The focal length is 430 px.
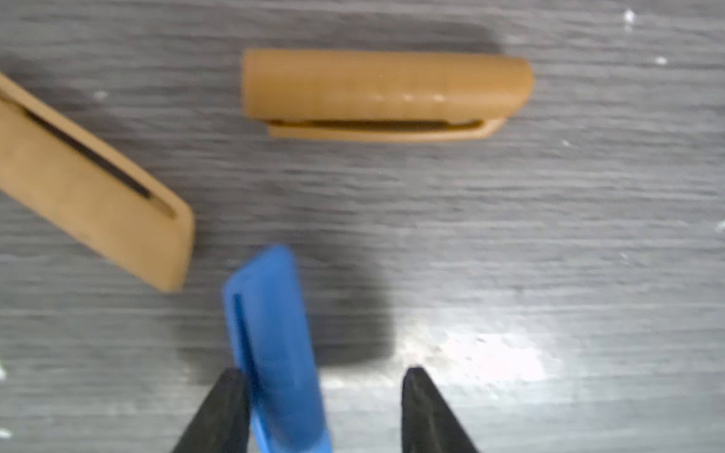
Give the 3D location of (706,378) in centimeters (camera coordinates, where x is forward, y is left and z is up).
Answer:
(13.2, -9.1, -3.6)

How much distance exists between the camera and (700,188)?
0.114 m

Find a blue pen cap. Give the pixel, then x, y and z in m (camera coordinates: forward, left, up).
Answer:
(279, 369), at (0.095, 0.018, -0.027)

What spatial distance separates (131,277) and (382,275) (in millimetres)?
58

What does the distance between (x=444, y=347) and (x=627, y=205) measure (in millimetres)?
55

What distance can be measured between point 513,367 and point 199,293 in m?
0.081

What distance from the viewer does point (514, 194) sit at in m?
0.106

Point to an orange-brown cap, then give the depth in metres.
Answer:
(381, 91), 0.082 metres

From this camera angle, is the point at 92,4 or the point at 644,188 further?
the point at 644,188

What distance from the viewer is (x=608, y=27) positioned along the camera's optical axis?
0.318ft

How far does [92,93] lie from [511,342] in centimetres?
11.3

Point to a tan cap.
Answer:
(50, 177)

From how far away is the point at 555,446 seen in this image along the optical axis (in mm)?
130

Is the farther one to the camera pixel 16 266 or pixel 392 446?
pixel 392 446

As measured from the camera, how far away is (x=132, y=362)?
0.101 m

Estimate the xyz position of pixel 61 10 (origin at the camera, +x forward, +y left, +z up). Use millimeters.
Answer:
(75, 61, 41)

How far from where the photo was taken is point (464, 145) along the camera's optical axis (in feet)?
0.327

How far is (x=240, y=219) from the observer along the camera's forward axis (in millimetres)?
95

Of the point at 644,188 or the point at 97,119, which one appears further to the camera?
the point at 644,188

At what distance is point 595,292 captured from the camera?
11.8 centimetres
